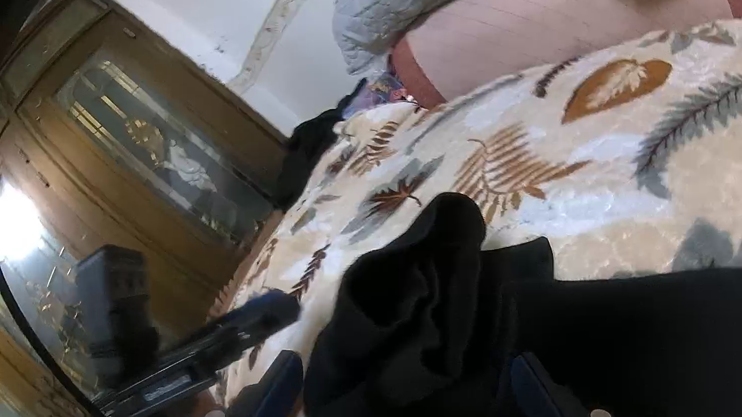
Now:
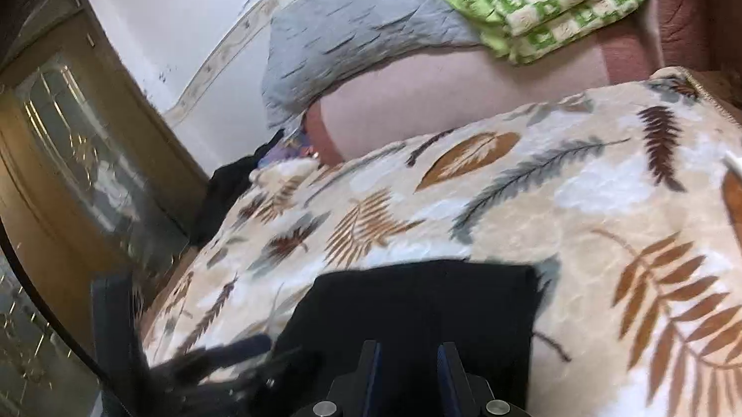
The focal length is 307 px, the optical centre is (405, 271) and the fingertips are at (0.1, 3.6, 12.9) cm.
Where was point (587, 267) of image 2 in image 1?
out of view
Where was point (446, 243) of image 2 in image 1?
[635, 195]
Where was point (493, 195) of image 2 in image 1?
[672, 132]
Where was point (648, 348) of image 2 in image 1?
out of view
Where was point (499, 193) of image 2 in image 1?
[678, 130]
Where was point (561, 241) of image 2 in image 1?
out of view
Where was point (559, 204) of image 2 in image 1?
out of view
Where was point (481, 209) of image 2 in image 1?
[664, 150]
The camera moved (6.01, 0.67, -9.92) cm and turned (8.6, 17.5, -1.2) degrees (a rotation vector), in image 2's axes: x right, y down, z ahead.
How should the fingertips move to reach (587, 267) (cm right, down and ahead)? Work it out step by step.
Same point in image 1: out of view, so can't triangulate
Estimated depth ≈ 20.9 cm
Right of the camera ≈ 14.1 cm
Down from the camera ≈ -0.3 cm
Offset = (right, down, depth) - fingertips = (14.1, -0.3, 20.9) - (0.1, 3.6, 12.9) = (14.0, -3.9, 8.0) cm
If I closed now, would that point be between the fingertips? no
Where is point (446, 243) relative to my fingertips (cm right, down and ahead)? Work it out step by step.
Same point in image 1: (635, 195)
Lens distortion: too large to triangulate
Estimated depth ≈ 30.9 cm
Right of the camera = (x - centre x) × depth / focal length = (446 - 405) × 30.9 / 307 = 4.1 cm
Down from the camera = (y - centre y) × depth / focal length = (243 - 271) × 30.9 / 307 = -2.8 cm
Offset = (right, down, depth) - fingertips = (4.1, -2.8, 30.9) - (0.1, 3.6, 12.9) = (4.0, -6.4, 18.0) cm
If I closed now, would that point be between the fingertips? no
